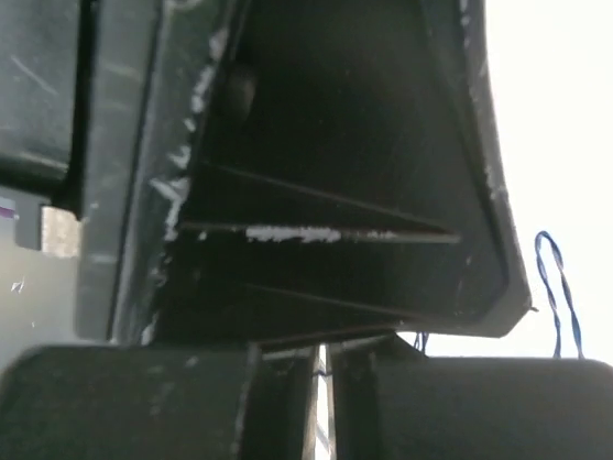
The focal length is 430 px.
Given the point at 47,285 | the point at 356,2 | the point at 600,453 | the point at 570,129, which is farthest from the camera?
the point at 47,285

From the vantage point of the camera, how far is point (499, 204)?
0.072 m

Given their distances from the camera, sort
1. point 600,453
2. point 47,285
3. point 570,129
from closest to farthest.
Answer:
point 600,453 → point 570,129 → point 47,285

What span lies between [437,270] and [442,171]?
2.0 cm

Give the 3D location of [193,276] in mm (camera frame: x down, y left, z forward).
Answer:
(7, 16, 62)

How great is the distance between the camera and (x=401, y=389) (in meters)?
0.032

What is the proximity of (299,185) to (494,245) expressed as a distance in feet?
0.130

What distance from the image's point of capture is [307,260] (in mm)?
67

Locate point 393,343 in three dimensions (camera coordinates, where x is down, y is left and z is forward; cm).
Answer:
(2.2, -1.6, 8.0)

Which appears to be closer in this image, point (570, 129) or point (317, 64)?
point (317, 64)

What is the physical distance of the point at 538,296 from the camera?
0.233 m

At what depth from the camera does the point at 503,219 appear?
74mm

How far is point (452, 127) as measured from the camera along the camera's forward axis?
0.210 ft

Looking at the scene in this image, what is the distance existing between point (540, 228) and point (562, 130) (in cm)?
5.6

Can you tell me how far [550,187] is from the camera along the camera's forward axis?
23.3 cm

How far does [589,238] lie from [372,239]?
20.7 centimetres

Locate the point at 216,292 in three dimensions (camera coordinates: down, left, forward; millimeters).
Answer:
(9, 13, 64)

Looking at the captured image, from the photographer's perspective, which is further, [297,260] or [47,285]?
[47,285]

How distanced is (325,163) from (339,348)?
0.121 feet

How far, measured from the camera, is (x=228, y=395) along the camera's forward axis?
3.2 cm

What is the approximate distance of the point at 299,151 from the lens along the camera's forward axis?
61 mm

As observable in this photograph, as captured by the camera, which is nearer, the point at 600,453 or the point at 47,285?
the point at 600,453

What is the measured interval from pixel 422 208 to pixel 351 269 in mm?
15
